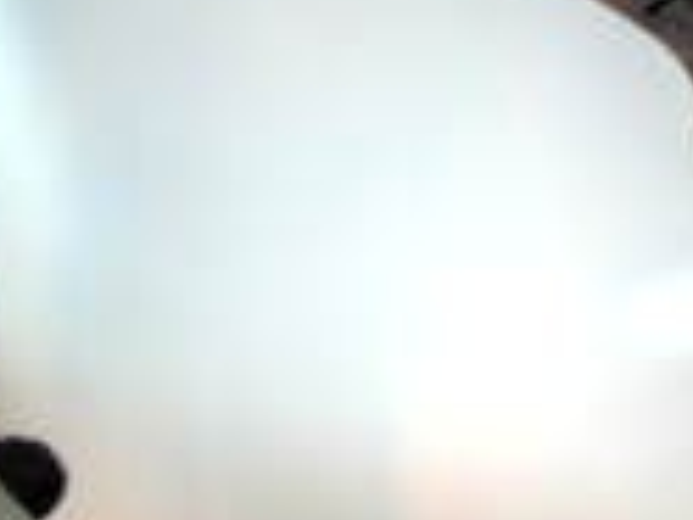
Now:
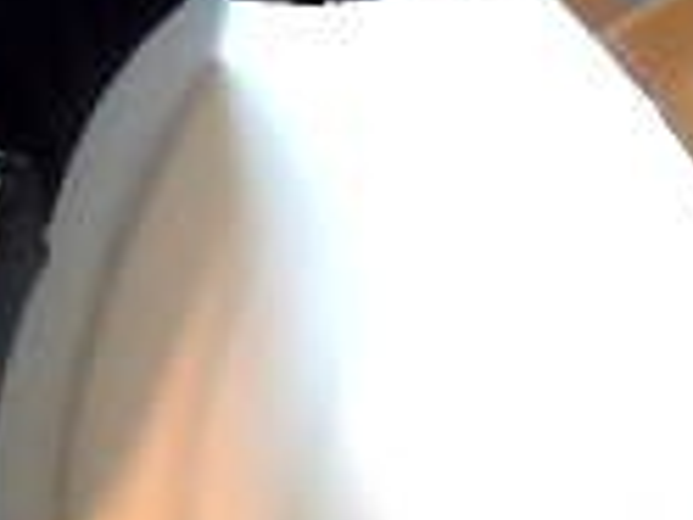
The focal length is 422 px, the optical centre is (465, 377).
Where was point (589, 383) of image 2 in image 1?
[277, 239]
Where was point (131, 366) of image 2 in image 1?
out of view
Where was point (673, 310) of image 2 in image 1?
[488, 78]
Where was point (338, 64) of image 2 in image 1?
out of view
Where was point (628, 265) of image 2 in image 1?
[330, 28]
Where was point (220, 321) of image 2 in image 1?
out of view
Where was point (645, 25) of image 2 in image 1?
out of view
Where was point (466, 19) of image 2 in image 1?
out of view
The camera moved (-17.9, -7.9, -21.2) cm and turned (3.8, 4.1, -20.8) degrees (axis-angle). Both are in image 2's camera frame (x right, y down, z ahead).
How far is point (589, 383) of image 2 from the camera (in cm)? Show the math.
Match in image 1: (277, 239)
Lens distortion: too large to triangulate
Estimated depth ~ 37.5 cm
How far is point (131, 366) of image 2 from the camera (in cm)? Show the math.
Match in image 1: out of view, so can't triangulate
Estimated depth ~ 18.0 cm
